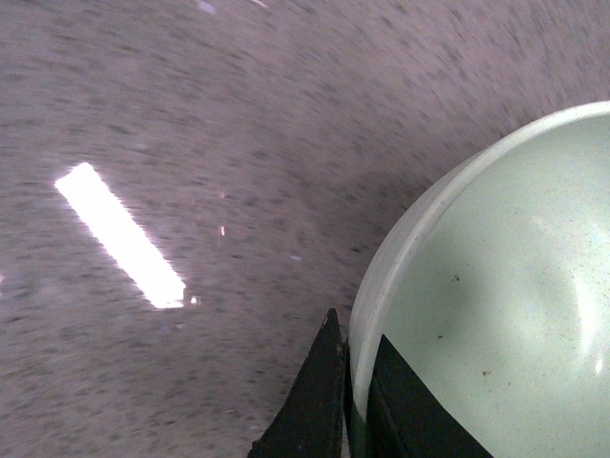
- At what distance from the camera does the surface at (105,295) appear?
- 0.135m
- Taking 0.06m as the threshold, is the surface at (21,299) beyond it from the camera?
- Yes
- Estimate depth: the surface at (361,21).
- 0.153m
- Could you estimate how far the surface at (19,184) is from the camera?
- 0.129m
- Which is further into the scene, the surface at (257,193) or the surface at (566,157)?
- The surface at (257,193)
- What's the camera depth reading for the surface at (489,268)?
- 0.130m
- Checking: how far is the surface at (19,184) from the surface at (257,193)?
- 0.081m
